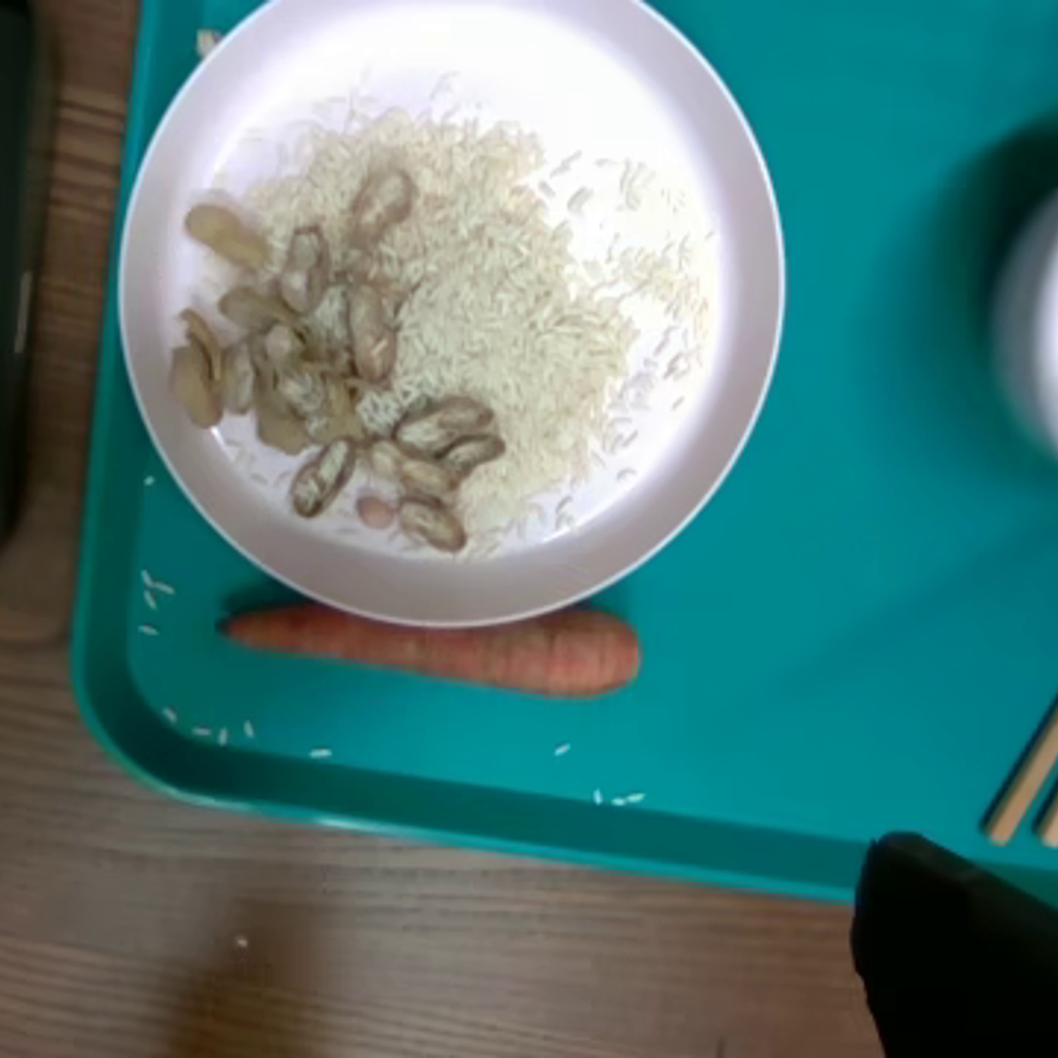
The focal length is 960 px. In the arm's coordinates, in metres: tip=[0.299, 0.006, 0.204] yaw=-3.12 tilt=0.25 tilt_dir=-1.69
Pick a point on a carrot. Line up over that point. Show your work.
Carrot: at (562, 656)
Spot straight below the gripper: (378, 506)
Error right in the image: about 0.055 m
Error up in the image: about -0.043 m
Image right, in the arm's axes = (cos(yaw), sin(yaw)) = (cos(-3.12), sin(-3.12)) = (-1.000, -0.022)
Image up, in the arm's axes = (-sin(yaw), cos(yaw)) = (0.022, -1.000)
Move = error right * image right + error up * image up = 0.055 * (-1.000, -0.022) + (-0.043) * (0.022, -1.000) = (-0.056, 0.042) m
Target = tip + move = (0.299, 0.006) + (-0.056, 0.042) = (0.243, 0.048) m
Length of the move = sqrt((-0.056)^2 + 0.042^2) = 0.070 m
Lined up before the move (within 0.02 m)? 0.070 >= 0.02, so no
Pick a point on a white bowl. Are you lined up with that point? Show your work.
White bowl: at (574, 69)
Spot straight below the gripper: (378, 506)
Error right in the image: about 0.054 m
Error up in the image: about 0.126 m
Image right, in the arm's axes = (cos(yaw), sin(yaw)) = (cos(-3.12), sin(-3.12)) = (-1.000, -0.022)
Image up, in the arm's axes = (-sin(yaw), cos(yaw)) = (0.022, -1.000)
Move = error right * image right + error up * image up = 0.054 * (-1.000, -0.022) + 0.126 * (0.022, -1.000) = (-0.051, -0.127) m
Target = tip + move = (0.299, 0.006) + (-0.051, -0.127) = (0.248, -0.121) m
Length of the move = sqrt((-0.051)^2 + (-0.127)^2) = 0.137 m
Lined up (within 0.02 m)? 0.137 >= 0.02, so no
